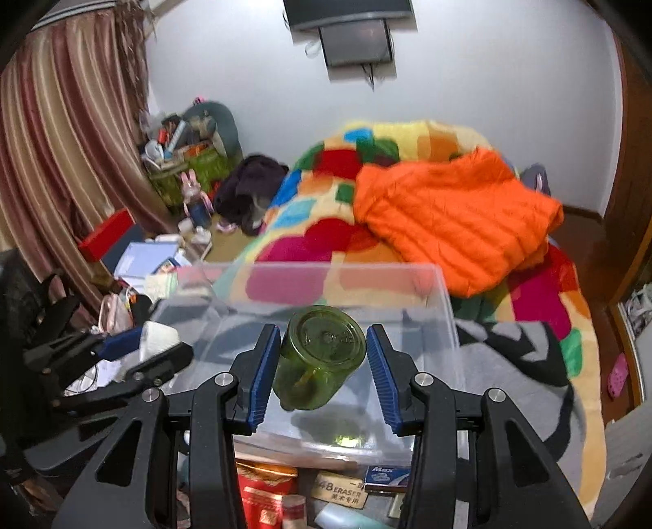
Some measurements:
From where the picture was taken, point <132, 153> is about 134 cm away.
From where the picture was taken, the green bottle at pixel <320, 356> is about 11 cm away.
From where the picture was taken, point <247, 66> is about 124 cm away.
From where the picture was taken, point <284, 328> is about 27 cm away.
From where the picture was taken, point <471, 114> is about 114 cm away.
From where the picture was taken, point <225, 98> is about 142 cm away.
